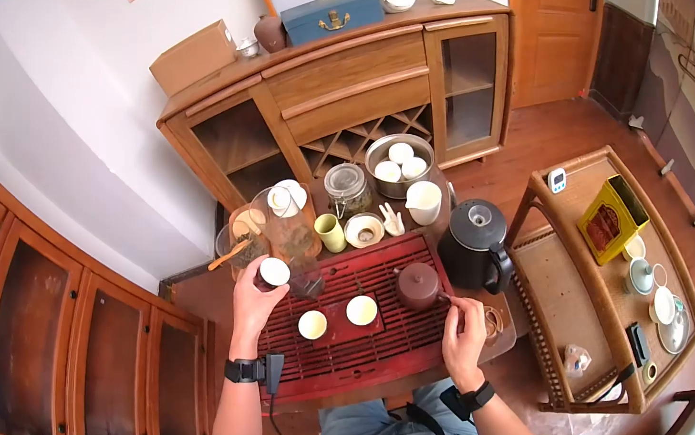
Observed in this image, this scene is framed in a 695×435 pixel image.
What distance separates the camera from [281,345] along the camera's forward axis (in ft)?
1.767

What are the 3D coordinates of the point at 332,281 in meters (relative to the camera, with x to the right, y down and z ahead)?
(-0.030, 0.131, 0.590)

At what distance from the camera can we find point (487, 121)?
1666 millimetres

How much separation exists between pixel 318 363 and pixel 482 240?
370mm

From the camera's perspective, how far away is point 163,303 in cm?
103.2

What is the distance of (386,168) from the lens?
71.2 cm

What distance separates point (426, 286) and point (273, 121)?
0.820 m

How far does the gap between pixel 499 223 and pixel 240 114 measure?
3.846 ft

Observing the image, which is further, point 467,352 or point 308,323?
point 308,323

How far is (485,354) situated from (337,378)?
29.1 centimetres

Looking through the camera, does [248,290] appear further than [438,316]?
No

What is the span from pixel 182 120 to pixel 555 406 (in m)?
1.638

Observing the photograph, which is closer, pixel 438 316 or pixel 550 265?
pixel 438 316

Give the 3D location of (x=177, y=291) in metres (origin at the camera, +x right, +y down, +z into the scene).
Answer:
(-0.980, 0.418, 1.451)

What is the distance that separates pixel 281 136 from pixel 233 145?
1.008ft

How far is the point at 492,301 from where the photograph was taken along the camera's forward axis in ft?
1.734

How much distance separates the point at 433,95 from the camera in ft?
3.511

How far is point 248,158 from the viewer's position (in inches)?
46.88

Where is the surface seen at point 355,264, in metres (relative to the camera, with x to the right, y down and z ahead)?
(0.016, 0.096, 0.598)

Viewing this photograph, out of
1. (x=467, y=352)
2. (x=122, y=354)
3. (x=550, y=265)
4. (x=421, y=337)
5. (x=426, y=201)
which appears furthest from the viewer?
(x=550, y=265)

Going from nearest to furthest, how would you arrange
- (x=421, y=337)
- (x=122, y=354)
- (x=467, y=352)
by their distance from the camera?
1. (x=467, y=352)
2. (x=421, y=337)
3. (x=122, y=354)

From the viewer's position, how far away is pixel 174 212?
114.0cm

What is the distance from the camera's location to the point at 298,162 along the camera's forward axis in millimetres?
1187
